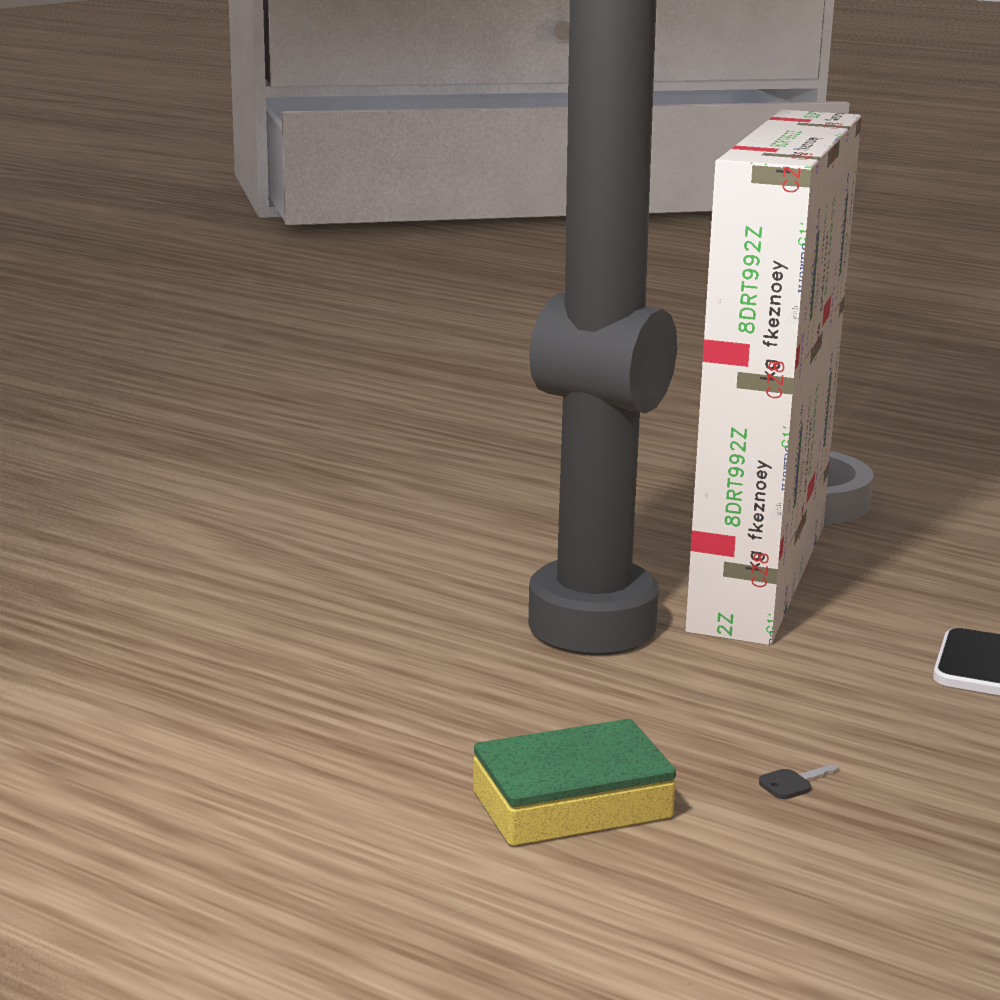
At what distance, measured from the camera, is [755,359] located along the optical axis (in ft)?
3.30

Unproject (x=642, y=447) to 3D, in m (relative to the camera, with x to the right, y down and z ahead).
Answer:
(0.115, -0.042, 1.405)

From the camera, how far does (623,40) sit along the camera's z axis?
3.039 feet

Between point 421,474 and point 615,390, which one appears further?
point 421,474

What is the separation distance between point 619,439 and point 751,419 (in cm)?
7.9

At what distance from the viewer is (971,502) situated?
4.274 ft

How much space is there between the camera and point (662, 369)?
3.326 ft

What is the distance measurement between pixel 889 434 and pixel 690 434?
16.7cm

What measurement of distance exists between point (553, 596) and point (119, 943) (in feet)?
1.21

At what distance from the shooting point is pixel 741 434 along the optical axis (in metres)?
1.02

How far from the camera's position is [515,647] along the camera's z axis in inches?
41.61

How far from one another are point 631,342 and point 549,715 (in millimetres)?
215

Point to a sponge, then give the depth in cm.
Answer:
(573, 781), 85.3 cm

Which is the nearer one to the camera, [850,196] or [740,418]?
[740,418]

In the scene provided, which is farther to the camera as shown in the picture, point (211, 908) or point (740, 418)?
point (740, 418)

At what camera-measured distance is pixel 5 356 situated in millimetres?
1608

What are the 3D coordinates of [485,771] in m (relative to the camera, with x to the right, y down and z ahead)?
(-0.007, 0.137, 0.875)

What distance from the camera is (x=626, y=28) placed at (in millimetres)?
924
